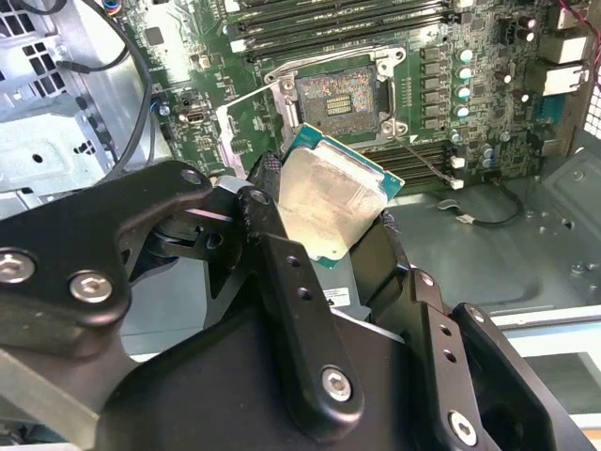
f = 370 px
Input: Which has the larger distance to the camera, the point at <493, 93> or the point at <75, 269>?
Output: The point at <493, 93>, it's more distant.
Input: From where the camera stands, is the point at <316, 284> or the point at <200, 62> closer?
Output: I'd say the point at <316, 284>.
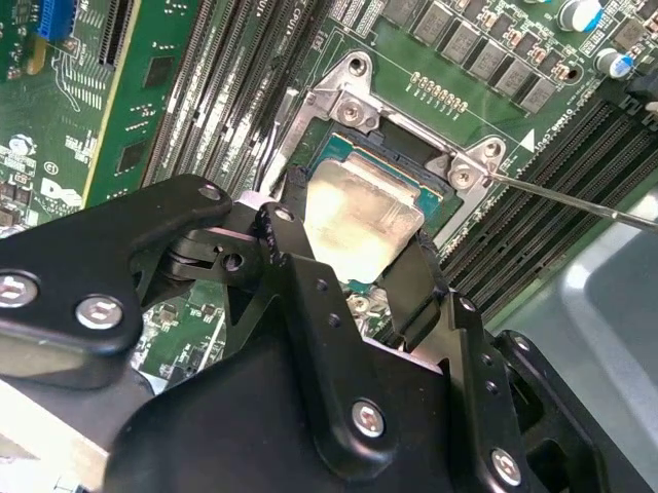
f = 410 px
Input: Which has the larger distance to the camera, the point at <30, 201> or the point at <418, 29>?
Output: The point at <30, 201>, it's more distant.
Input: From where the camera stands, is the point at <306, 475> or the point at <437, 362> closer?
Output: I'd say the point at <306, 475>.
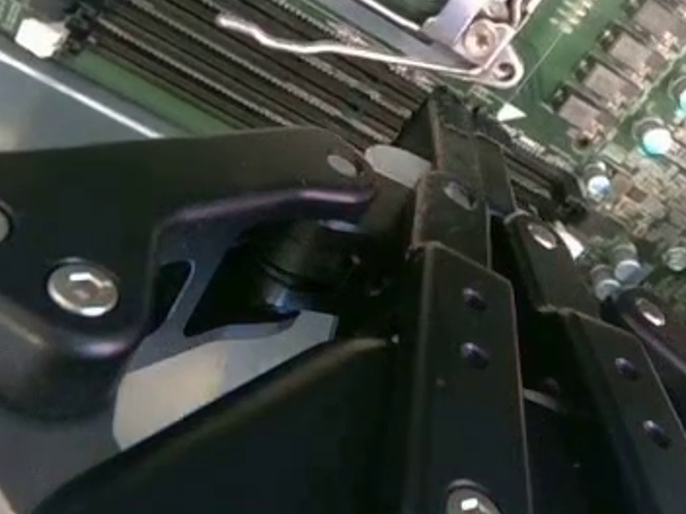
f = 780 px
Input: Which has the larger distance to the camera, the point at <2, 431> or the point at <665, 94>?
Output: The point at <665, 94>, it's more distant.
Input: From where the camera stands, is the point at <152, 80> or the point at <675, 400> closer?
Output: I'd say the point at <675, 400>.
